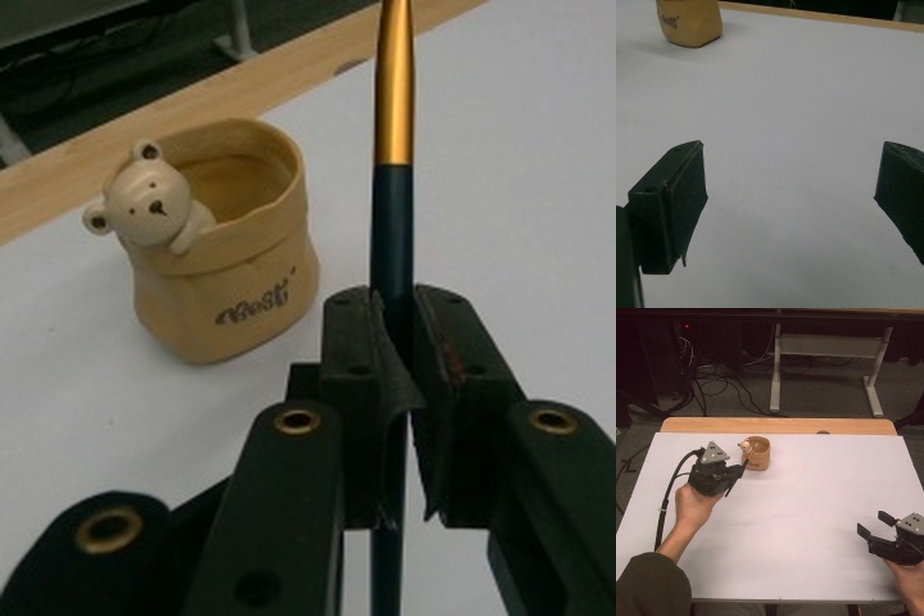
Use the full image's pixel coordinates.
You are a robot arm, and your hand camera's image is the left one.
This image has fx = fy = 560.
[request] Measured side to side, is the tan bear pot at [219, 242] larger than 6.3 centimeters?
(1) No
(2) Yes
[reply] 2
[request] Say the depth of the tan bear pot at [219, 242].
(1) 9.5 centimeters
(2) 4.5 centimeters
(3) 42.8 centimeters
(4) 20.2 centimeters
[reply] 4
